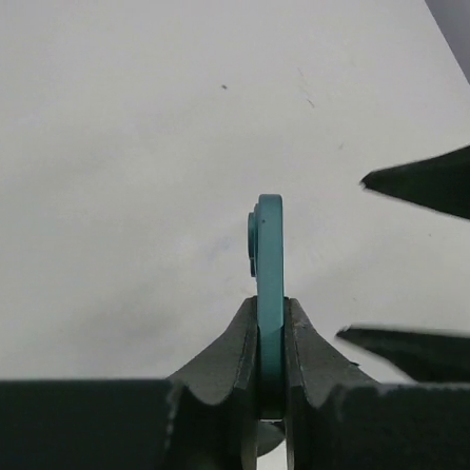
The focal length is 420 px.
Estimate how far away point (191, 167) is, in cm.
46.3
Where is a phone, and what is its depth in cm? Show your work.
Position in the image: (270, 265)
Opposite edges: (265, 194), (268, 418)
Size in the image = sqrt((268 - 265)^2 + (418 - 194)^2) = 224 px
Actual size: about 6.6 cm
Depth = focal length * actual size / size in the image = 420 * 6.6 / 224 = 12.4 cm
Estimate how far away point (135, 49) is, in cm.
46.1
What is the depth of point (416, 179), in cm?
22.6
